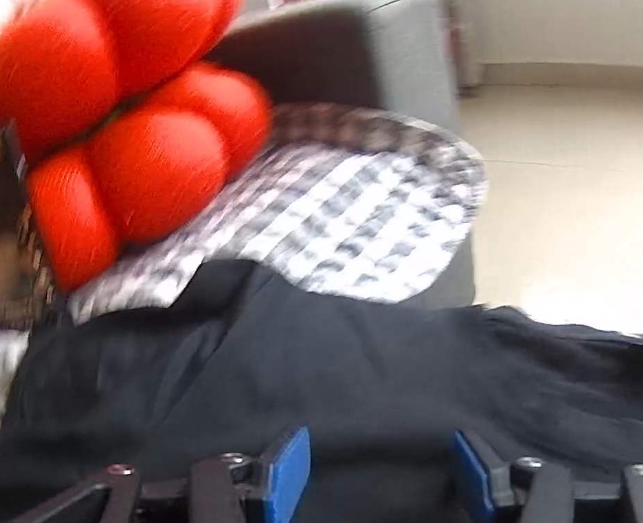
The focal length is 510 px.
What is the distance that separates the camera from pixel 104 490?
0.261ft

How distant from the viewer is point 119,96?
404 mm

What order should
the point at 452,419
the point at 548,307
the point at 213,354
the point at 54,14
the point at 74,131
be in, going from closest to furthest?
the point at 452,419, the point at 213,354, the point at 54,14, the point at 74,131, the point at 548,307

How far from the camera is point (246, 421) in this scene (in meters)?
0.180

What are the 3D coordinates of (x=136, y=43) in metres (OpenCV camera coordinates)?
(-0.149, -0.174, 0.365)

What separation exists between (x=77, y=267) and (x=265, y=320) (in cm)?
21.4

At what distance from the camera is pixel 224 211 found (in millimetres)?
426

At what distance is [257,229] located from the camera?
38.3 cm

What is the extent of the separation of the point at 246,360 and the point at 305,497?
0.213ft

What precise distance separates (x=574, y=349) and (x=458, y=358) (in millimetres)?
47

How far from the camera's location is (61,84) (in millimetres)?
330

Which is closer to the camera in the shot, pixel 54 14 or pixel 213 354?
pixel 213 354

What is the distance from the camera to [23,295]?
1.134 ft

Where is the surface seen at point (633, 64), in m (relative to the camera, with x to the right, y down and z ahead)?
(1.074, -0.734, 1.486)

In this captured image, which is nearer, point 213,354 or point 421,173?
point 213,354

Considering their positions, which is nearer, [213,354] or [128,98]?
[213,354]

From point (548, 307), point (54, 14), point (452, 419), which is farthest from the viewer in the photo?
point (548, 307)

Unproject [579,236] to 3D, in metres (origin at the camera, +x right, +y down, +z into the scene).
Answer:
(0.510, -0.058, 0.932)

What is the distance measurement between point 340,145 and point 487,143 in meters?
1.019

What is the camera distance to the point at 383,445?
165 mm

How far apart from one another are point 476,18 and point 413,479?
1.927m

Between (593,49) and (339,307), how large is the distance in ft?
5.872

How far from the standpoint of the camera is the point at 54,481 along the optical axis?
16.6cm
